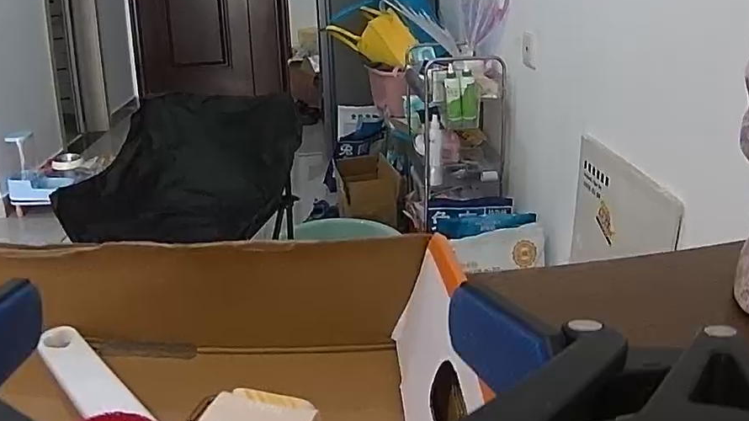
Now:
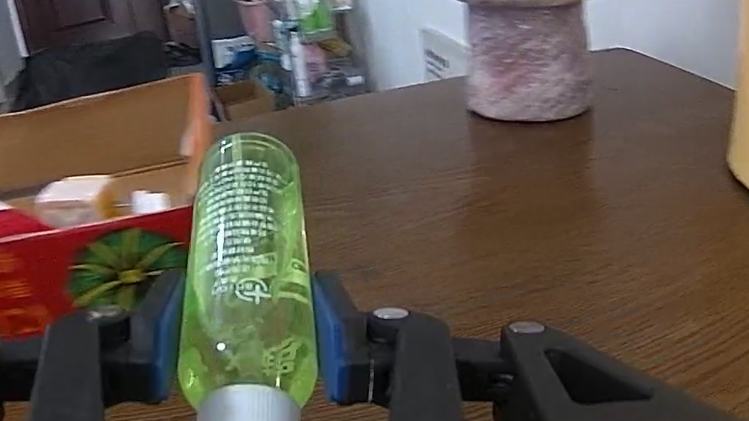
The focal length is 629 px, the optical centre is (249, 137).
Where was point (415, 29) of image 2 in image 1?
[575, 135]
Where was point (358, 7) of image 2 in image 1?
[503, 98]
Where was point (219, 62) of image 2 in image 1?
[341, 130]
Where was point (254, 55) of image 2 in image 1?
[380, 129]
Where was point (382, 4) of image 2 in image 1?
[533, 99]
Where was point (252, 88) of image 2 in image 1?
[374, 165]
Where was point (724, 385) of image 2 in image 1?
out of view
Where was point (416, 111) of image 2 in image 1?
[677, 301]
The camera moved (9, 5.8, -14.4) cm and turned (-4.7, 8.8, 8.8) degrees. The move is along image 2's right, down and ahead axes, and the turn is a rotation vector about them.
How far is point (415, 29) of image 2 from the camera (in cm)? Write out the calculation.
Match in image 1: (575, 135)
Lens distortion: too large to triangulate
Depth ≈ 148.0 cm
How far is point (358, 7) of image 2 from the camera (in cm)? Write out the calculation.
Match in image 1: (503, 98)
Lens distortion: too large to triangulate
Depth ≈ 197.7 cm
